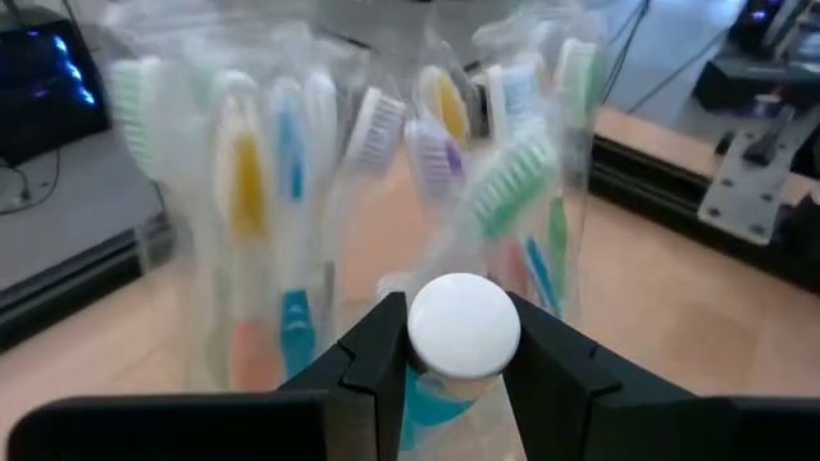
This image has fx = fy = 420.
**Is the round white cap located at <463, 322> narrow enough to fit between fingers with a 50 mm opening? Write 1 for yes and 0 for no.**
1

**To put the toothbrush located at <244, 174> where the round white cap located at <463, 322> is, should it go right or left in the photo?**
right

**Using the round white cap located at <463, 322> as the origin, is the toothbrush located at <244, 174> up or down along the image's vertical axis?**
up

